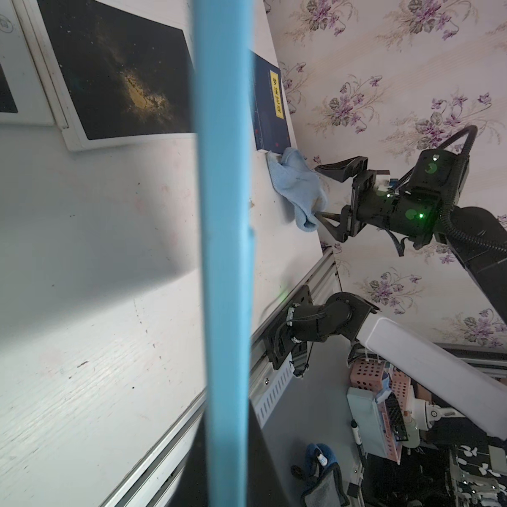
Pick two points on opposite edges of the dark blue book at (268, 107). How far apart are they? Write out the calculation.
True size ~ 18.7 cm
Opposite edges: (263, 59), (273, 152)
Size in pixels = sqrt((273 - 263)**2 + (152 - 59)**2) = 94 px
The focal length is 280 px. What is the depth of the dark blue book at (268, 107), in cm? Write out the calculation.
Depth = focal length * true size / size in pixels = 280 * 18.7 / 94 = 55.7 cm
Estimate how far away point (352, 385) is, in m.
0.790
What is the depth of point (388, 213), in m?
0.477
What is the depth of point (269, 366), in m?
0.489
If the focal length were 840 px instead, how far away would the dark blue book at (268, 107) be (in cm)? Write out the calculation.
Depth = focal length * true size / size in pixels = 840 * 18.7 / 94 = 167.1 cm
